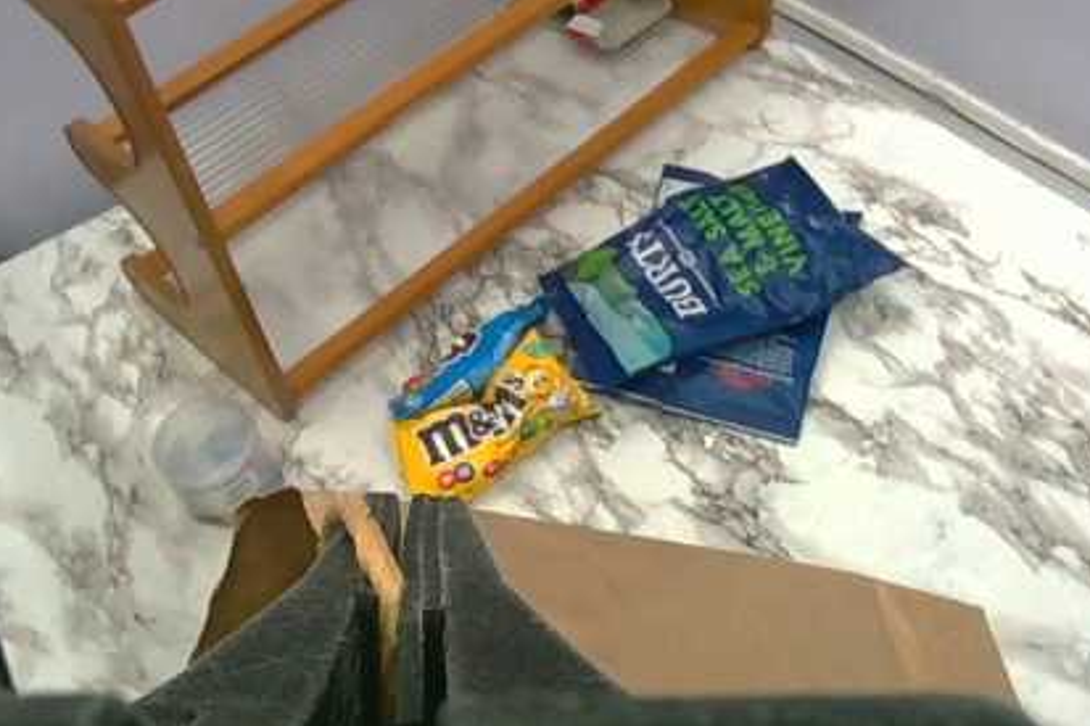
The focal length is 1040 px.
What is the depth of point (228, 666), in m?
0.084
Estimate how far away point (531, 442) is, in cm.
59.1
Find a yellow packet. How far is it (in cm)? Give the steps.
Pixel: (455, 444)
Endpoints: (404, 480), (566, 371)
Size in the image = √((566 − 404)² + (480 − 371)²) = 195 px
Real size ≈ 11.1 cm
Distance from the camera = focal length × real size ÷ size in the image = 1040 × 11.1 ÷ 195 = 59.2 cm
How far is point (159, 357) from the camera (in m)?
0.711
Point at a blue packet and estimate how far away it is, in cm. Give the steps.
Pixel: (748, 257)
Endpoints: (568, 331), (840, 215)
Size in the image = √((840 − 568)² + (331 − 215)²) = 296 px
Real size ≈ 18.0 cm
Distance from the camera = focal length × real size ÷ size in the image = 1040 × 18.0 ÷ 296 = 63.2 cm
